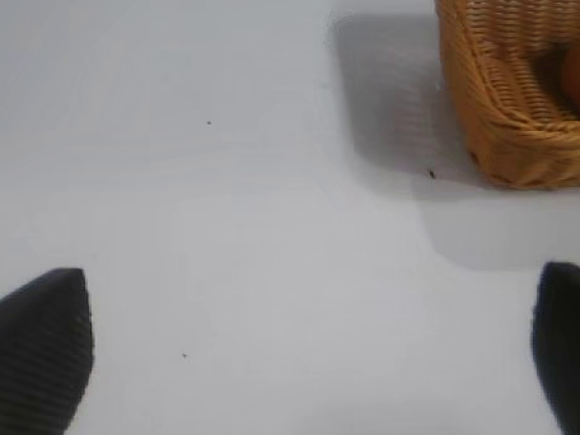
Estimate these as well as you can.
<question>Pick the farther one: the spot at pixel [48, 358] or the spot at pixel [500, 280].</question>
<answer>spot at pixel [500, 280]</answer>
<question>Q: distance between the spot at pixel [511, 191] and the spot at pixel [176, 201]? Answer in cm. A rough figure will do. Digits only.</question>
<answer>23</answer>
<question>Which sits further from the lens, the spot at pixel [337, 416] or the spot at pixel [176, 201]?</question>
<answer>spot at pixel [176, 201]</answer>
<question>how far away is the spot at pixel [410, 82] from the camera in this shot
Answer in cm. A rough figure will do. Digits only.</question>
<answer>52</answer>
